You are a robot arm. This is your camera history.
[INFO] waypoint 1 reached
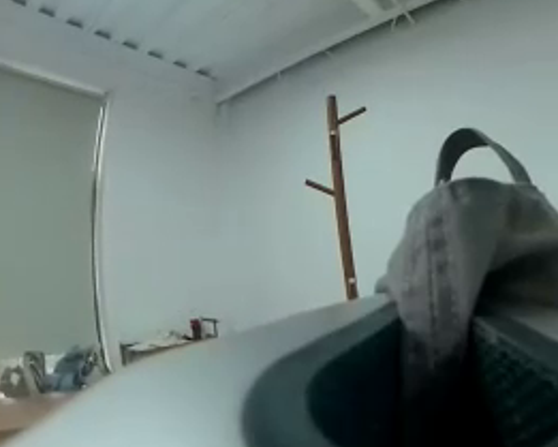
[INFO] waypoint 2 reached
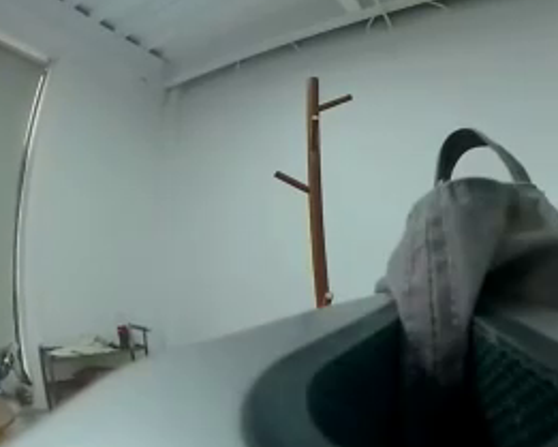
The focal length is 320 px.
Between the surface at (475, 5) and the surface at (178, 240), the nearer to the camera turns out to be the surface at (475, 5).
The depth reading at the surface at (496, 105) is 1.17 m.
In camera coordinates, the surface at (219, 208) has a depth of 2.20 m.
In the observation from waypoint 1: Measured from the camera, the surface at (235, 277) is 2.71 m away.
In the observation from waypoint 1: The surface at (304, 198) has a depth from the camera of 2.15 m.
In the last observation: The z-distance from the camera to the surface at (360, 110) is 1.61 m.
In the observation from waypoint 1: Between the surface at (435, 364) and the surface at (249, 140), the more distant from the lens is the surface at (249, 140).
